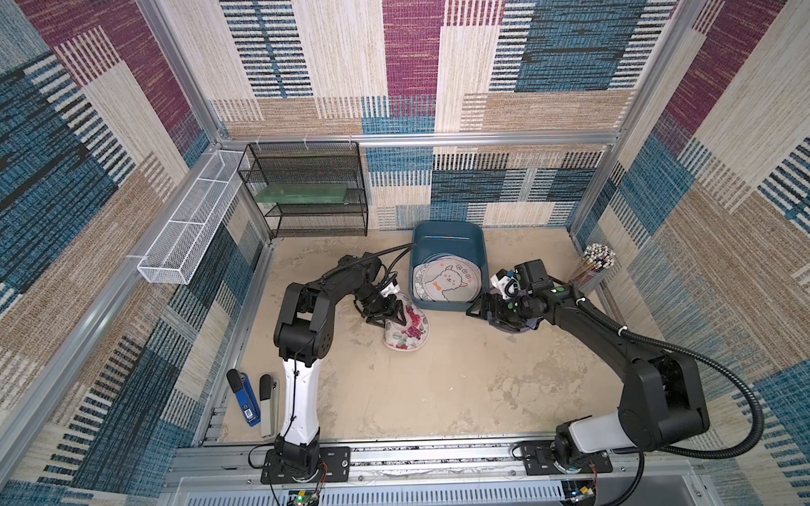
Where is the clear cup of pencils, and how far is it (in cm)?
(598, 258), 89.9 cm
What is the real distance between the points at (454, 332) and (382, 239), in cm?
45.6
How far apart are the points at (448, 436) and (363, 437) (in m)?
0.211
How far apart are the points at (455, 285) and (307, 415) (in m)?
0.584
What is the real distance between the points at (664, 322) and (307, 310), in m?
0.899
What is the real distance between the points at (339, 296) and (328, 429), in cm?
38.0
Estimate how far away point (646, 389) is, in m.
0.430
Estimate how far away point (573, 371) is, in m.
0.887
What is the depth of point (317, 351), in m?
0.570
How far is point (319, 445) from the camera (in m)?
0.679
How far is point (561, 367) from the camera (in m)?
0.896
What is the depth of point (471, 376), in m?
0.885
